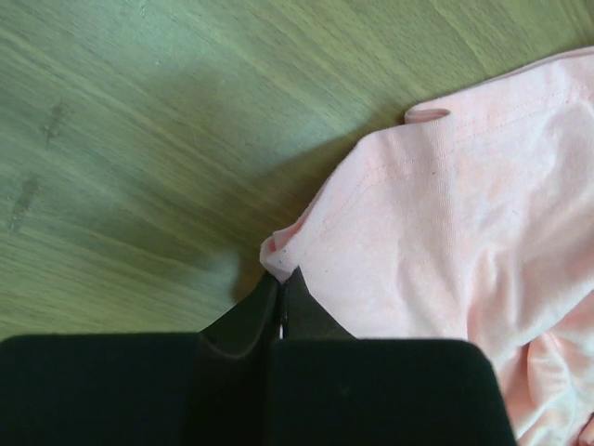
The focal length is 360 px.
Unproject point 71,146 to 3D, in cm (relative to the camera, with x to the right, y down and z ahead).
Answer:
(-8.3, -2.9, 13.1)

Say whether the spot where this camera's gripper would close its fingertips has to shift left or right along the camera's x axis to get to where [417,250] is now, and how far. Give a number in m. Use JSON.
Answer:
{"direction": "right", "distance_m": 0.067}

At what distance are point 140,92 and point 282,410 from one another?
0.439ft

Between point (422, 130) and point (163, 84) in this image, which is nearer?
point (163, 84)

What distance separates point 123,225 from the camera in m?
0.146

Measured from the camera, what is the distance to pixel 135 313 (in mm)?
159

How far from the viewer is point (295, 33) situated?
14.2 centimetres

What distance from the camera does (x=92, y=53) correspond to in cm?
12.4

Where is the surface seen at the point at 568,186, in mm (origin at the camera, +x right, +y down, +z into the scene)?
(155, -24, 206)

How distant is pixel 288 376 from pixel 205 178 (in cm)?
12.9

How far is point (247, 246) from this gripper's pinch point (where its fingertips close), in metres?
0.025

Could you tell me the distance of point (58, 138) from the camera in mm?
129

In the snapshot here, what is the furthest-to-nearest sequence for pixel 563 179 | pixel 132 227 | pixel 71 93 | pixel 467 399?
pixel 563 179 > pixel 132 227 > pixel 71 93 > pixel 467 399

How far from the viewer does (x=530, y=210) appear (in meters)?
0.206

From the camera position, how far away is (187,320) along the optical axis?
0.168 metres

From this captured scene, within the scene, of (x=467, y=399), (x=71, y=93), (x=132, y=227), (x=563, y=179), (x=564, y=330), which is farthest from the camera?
(x=564, y=330)

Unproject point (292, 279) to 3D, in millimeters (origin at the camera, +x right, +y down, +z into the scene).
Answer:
(-2, 18, 124)

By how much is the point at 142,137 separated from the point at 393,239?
0.123 metres

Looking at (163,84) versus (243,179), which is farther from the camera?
(243,179)

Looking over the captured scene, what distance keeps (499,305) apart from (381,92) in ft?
0.485

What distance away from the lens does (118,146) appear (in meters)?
0.136

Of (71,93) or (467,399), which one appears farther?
(71,93)

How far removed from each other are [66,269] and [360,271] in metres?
0.130

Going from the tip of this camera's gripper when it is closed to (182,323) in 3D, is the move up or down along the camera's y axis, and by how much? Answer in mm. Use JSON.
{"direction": "down", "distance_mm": 26}

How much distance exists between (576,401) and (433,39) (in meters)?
0.300

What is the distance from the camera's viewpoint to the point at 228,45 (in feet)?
0.447

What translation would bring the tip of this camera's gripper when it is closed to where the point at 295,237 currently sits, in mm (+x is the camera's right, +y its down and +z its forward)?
(5, -15, 4)
